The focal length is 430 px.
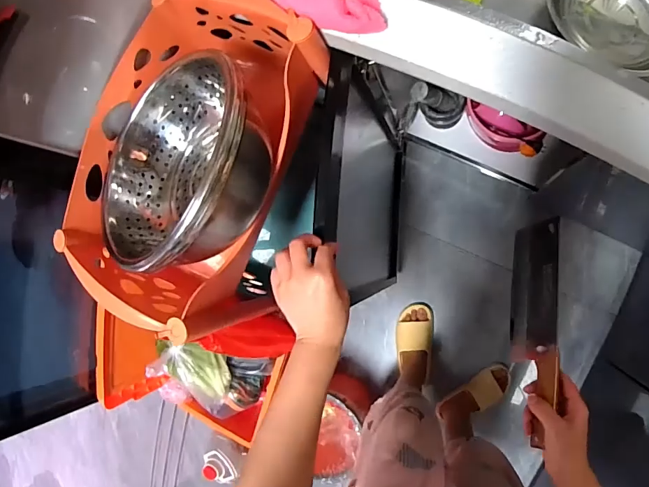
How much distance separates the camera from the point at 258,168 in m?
0.546

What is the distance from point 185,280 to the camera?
0.664m

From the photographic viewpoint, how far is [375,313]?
1262mm

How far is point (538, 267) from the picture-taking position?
498 millimetres

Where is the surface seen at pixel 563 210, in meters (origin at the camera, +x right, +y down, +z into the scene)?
(0.686, -0.099, 1.109)

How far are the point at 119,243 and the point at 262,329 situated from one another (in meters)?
0.278

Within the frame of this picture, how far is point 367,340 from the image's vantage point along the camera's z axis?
1.263 m

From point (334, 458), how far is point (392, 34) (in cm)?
100.1

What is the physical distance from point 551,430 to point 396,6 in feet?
1.719

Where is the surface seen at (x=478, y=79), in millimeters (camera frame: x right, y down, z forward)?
(162, -183, 430)

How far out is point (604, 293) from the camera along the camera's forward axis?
1042mm

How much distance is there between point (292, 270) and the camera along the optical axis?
0.478 m

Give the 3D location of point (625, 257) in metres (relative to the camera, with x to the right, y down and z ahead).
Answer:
(0.872, 0.045, 1.038)

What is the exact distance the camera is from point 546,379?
43.4 cm

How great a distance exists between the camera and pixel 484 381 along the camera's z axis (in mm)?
1121
